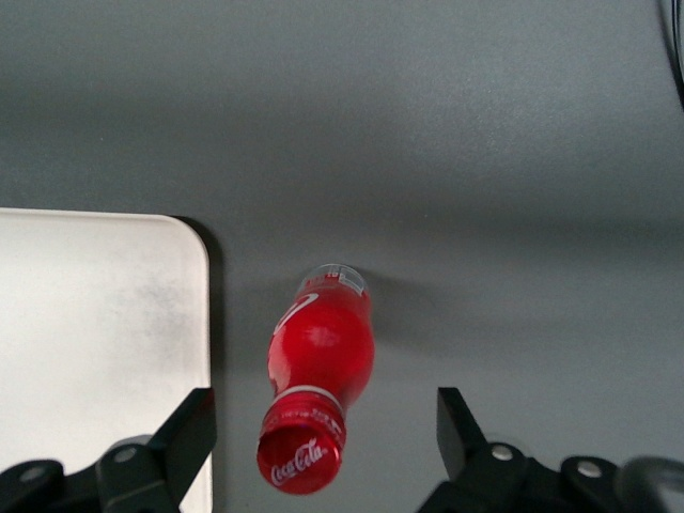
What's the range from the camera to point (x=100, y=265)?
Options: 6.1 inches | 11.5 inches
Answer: 11.5 inches
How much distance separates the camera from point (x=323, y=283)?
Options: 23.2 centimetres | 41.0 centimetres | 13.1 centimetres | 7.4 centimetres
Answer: 23.2 centimetres
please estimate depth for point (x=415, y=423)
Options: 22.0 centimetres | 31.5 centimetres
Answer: 31.5 centimetres
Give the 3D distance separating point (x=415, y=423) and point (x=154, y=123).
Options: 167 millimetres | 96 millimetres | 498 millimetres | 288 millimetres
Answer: 288 millimetres
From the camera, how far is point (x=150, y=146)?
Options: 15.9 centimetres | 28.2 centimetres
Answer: 28.2 centimetres
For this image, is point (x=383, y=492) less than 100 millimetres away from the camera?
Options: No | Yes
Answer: No
